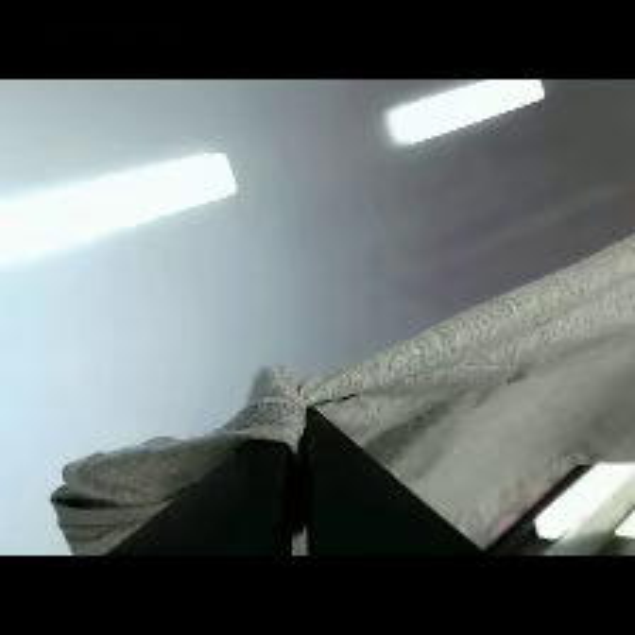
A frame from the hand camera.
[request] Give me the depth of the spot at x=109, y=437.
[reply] 44.0cm
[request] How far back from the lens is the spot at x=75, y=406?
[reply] 43.1cm
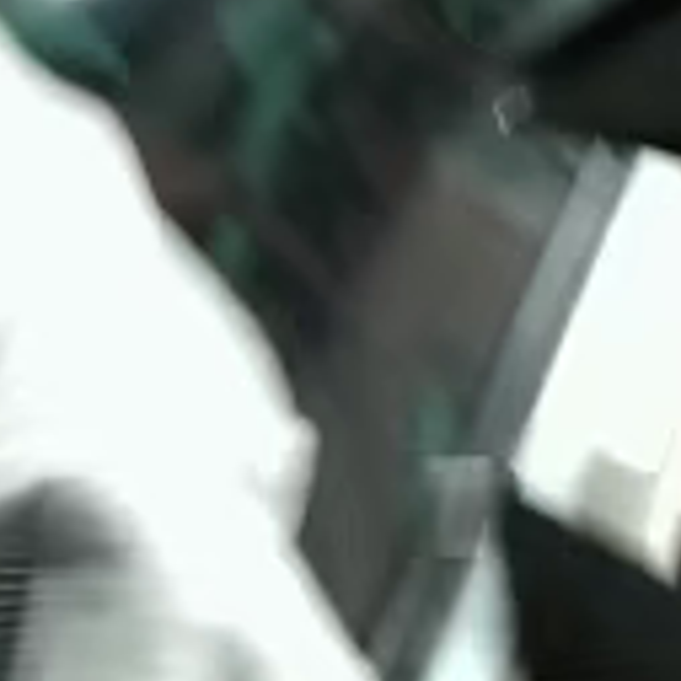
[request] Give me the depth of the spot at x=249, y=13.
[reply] 74.6cm
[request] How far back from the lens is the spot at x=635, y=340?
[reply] 80.5cm
